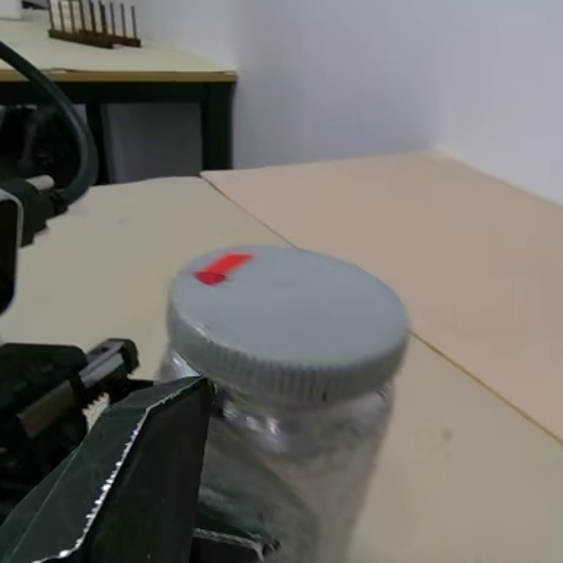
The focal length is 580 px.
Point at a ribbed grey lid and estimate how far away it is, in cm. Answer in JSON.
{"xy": [280, 324], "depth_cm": 11.8}
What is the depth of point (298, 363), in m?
0.106
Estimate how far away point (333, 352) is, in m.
0.110
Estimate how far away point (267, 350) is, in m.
0.109
